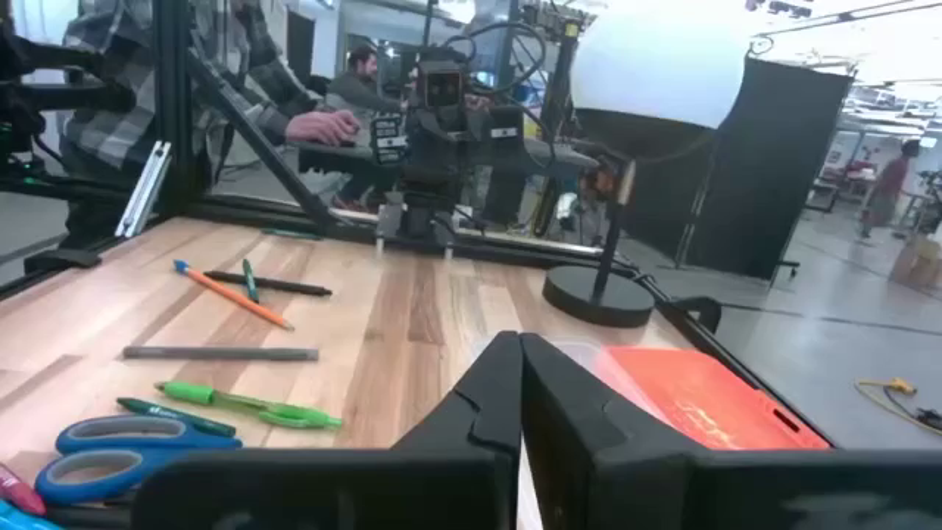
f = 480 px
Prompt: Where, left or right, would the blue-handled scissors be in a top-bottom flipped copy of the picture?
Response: left

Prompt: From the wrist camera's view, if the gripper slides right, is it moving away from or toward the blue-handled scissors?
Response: away from

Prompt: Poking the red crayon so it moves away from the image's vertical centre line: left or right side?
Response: right

